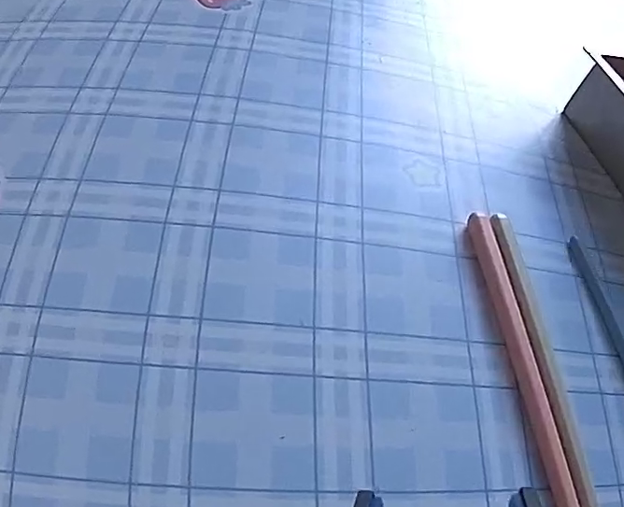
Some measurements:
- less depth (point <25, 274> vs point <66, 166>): point <25, 274>
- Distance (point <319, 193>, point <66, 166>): 3.7 inches
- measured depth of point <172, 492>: 5.5 inches
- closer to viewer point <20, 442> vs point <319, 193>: point <20, 442>
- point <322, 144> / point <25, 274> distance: 4.7 inches
